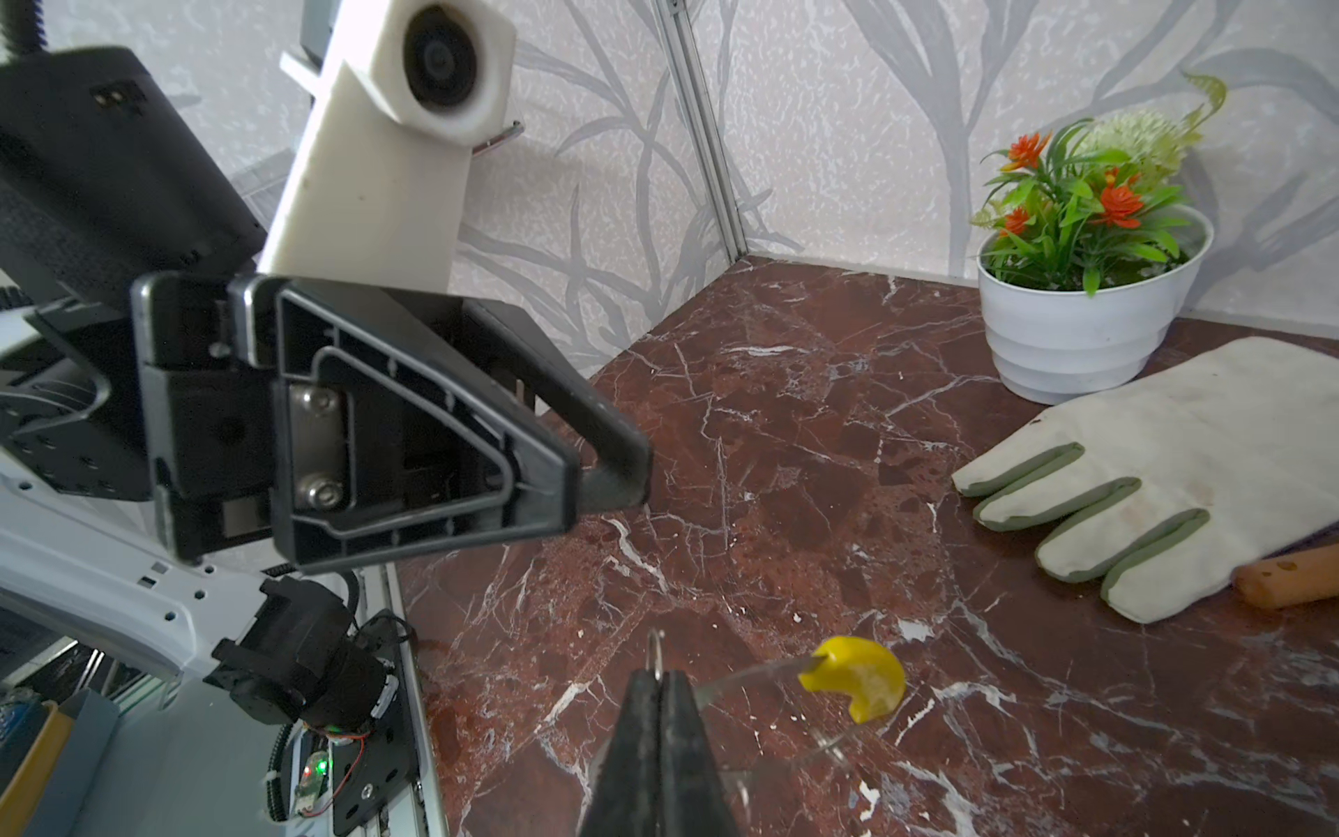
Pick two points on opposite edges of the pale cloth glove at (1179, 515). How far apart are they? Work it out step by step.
Physical size ≈ 15.5 cm
Endpoints: (1132, 383), (1208, 594)
Size in the image = √((1208 − 1132)² + (594 − 383)²) = 224 px
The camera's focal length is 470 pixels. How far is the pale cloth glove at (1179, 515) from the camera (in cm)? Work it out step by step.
Distance = focal length × physical size / size in the image = 470 × 15.5 / 224 = 32.5 cm
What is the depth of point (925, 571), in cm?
34.7
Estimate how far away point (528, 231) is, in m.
0.699
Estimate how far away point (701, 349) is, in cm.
68.1
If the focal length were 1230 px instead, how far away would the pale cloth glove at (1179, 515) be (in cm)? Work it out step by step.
Distance = focal length × physical size / size in the image = 1230 × 15.5 / 224 = 85.1 cm
